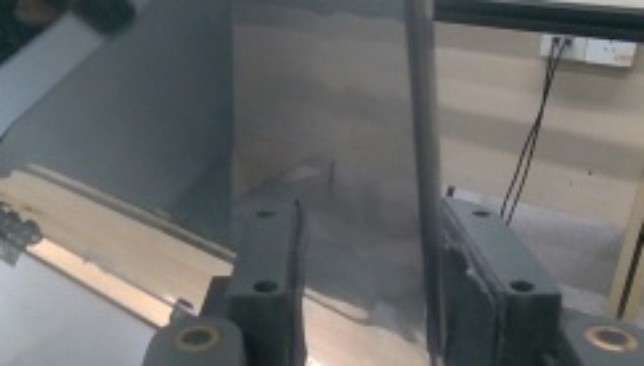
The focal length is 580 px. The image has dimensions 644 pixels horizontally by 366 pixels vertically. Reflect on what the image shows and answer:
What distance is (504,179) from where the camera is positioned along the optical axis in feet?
4.39

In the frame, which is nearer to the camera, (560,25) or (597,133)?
(560,25)

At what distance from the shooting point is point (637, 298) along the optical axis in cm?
129.6

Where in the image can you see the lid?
(157, 67)

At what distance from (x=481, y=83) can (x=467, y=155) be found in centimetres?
17.5

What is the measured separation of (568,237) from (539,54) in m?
0.65

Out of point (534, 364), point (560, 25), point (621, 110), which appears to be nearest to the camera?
point (534, 364)

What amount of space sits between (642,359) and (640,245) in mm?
1355

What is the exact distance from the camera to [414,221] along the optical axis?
0.08 meters

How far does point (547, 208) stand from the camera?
1.31m

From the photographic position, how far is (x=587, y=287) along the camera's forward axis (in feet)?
4.72

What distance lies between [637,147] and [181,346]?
1.28 m

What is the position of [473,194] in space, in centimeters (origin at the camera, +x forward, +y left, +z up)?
(140.4, -36.8, -3.0)

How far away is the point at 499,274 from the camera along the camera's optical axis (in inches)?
3.10

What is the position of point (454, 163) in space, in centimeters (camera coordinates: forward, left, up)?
(140.5, -32.2, 4.7)

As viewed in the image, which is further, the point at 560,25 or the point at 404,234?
the point at 560,25

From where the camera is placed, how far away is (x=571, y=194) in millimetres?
1273

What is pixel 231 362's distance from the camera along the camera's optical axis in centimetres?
6.3
